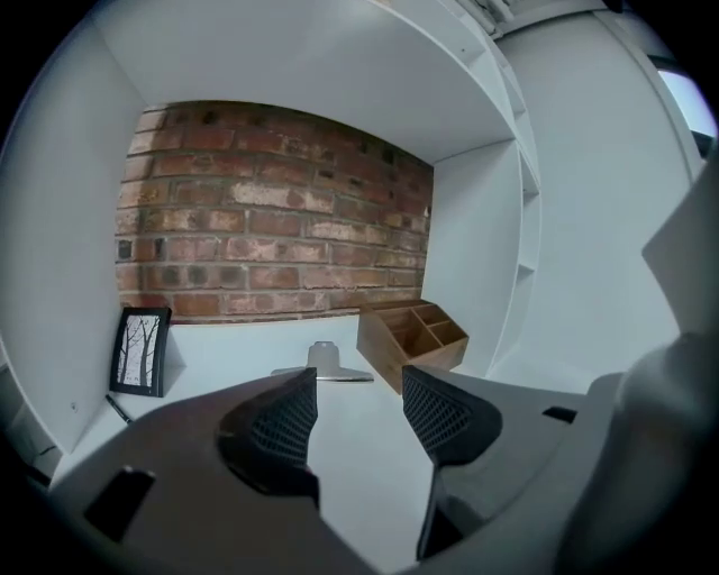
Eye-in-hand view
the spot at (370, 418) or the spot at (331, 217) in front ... the spot at (370, 418)
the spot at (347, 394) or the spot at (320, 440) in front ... the spot at (320, 440)
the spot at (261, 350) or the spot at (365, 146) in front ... the spot at (261, 350)
